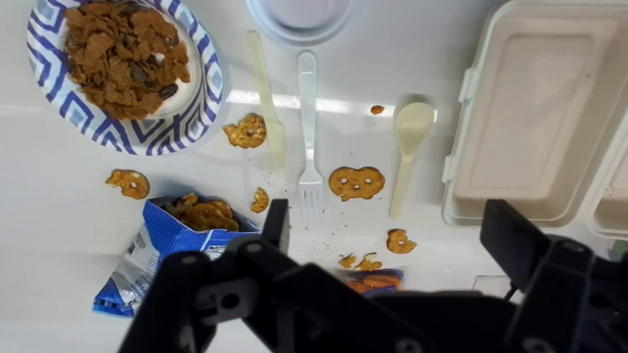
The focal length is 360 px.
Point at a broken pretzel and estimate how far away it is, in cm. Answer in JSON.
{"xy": [401, 241], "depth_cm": 44.2}
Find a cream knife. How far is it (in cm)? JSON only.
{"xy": [269, 108], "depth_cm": 35.0}
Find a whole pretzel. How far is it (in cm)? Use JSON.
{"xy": [357, 183], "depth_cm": 39.7}
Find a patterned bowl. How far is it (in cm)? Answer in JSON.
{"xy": [209, 83], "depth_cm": 30.1}
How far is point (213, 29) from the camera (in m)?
0.314
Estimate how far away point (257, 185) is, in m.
0.398
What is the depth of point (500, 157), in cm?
38.1
